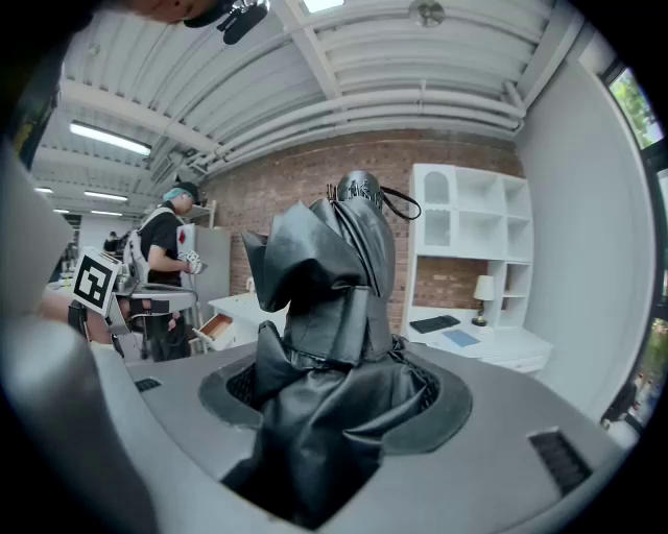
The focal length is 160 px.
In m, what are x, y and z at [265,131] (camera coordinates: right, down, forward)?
(-0.761, -1.480, 1.371)

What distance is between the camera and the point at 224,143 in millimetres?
1633

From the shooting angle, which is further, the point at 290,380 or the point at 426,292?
the point at 426,292

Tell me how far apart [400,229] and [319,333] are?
1.402 metres

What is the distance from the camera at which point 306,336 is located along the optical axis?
8.0cm

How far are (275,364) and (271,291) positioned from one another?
0.038m

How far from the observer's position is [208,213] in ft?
6.622

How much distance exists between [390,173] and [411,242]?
70.9 centimetres

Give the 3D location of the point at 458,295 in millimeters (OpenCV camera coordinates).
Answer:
(1098, 279, 1159)

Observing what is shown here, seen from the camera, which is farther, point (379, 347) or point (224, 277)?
point (224, 277)

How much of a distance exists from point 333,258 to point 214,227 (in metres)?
2.409

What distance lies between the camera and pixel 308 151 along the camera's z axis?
153.7 cm

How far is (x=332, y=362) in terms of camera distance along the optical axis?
0.070 metres

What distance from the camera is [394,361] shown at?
75 millimetres

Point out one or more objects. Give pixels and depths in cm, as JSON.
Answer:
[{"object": "umbrella", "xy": [332, 292], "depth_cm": 8.2}]

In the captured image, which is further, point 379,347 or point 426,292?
point 426,292

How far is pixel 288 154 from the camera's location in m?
1.617

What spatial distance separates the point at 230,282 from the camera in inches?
76.41
